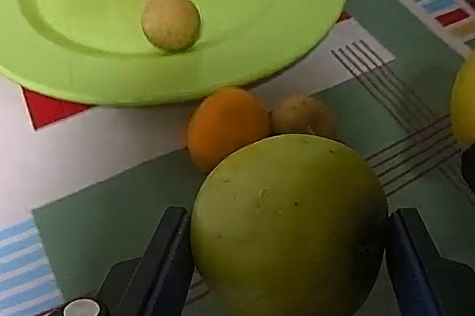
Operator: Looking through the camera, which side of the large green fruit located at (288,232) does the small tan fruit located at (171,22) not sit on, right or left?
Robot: right
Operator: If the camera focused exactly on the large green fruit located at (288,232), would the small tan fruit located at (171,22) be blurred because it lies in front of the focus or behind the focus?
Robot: behind the focus
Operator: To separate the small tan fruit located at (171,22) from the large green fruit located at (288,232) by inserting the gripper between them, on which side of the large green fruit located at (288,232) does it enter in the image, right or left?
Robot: left
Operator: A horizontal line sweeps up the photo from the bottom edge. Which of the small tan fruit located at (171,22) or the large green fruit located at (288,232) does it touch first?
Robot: the large green fruit
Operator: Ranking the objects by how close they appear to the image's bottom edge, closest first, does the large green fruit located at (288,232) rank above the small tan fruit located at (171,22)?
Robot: yes
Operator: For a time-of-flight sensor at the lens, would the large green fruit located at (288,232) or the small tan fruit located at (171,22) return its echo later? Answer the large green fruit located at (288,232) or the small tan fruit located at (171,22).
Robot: the small tan fruit
